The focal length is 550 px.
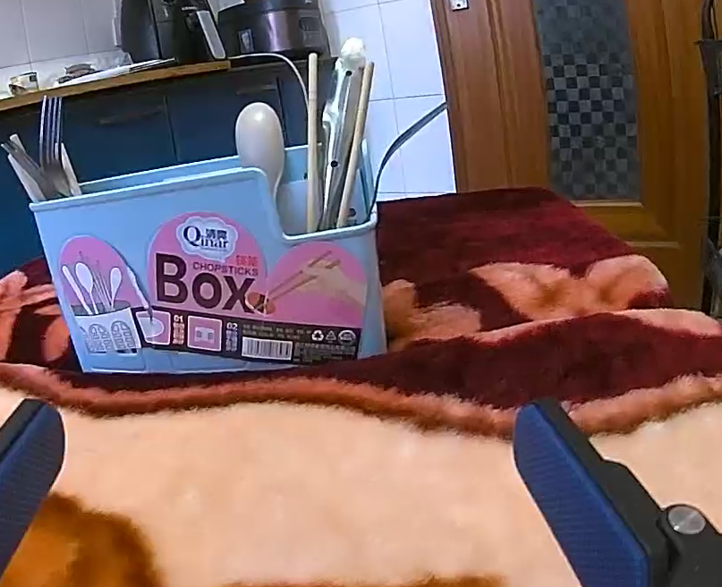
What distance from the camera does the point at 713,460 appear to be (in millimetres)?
168

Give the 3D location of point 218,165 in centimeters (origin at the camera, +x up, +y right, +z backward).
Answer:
(7.6, -8.3, -31.0)

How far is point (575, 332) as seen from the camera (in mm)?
268

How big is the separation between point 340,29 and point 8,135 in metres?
1.15

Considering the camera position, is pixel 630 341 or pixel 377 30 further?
pixel 377 30

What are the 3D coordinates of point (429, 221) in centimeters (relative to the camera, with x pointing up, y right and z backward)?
(6.4, 6.3, -49.4)

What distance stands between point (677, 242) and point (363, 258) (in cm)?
137.0

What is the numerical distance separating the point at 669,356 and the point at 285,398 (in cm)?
18.6

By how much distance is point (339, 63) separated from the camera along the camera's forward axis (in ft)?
0.98

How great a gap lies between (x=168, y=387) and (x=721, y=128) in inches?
24.20

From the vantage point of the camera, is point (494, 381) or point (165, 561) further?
point (494, 381)

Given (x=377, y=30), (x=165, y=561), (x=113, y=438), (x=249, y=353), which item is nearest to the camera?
(x=165, y=561)

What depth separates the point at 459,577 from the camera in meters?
0.15

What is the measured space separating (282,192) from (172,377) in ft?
0.40

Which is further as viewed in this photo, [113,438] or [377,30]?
[377,30]

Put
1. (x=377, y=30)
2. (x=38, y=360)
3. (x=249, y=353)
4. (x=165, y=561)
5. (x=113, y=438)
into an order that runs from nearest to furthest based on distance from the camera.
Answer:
1. (x=165, y=561)
2. (x=113, y=438)
3. (x=249, y=353)
4. (x=38, y=360)
5. (x=377, y=30)

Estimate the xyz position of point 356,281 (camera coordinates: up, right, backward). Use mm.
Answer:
(6, -2, -274)

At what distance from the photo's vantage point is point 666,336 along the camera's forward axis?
248 millimetres

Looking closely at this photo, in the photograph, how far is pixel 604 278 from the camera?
33.0cm

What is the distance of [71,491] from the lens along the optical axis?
0.20 meters

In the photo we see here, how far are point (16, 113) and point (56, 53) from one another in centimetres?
66.3

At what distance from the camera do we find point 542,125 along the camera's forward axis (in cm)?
135.6

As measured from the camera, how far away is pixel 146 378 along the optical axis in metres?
0.28
